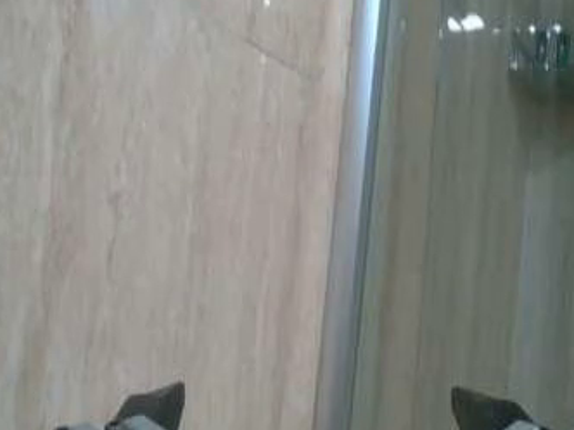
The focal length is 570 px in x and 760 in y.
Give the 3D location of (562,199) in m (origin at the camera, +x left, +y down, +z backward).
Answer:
(-0.313, -0.014, -0.632)

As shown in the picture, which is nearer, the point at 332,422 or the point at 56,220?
the point at 56,220

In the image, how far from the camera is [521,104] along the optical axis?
0.67 m

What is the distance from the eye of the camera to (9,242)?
0.45 metres

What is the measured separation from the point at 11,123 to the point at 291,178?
0.33 metres

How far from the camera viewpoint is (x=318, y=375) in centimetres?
73.8

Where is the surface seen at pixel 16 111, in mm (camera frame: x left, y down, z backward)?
(219, -63, -455)

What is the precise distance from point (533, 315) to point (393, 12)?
35.2 cm

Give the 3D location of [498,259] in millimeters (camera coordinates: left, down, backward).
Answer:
(-253, 40, -666)

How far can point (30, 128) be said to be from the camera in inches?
18.26

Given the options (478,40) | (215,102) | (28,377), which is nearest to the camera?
(28,377)

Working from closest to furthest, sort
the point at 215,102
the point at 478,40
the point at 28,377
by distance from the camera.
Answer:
the point at 28,377
the point at 215,102
the point at 478,40

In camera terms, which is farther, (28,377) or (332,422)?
(332,422)

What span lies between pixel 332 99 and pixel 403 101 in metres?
0.10

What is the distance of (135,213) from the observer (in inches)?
21.09

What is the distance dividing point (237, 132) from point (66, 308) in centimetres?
23.2

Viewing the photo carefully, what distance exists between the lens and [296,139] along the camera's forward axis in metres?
0.69

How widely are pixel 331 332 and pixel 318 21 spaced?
30.4cm

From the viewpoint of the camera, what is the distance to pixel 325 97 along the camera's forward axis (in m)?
0.73

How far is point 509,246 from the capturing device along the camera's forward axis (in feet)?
2.17

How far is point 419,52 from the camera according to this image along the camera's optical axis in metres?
0.76

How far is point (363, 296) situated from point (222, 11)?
1.092 ft

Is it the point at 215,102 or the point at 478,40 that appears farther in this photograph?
the point at 478,40
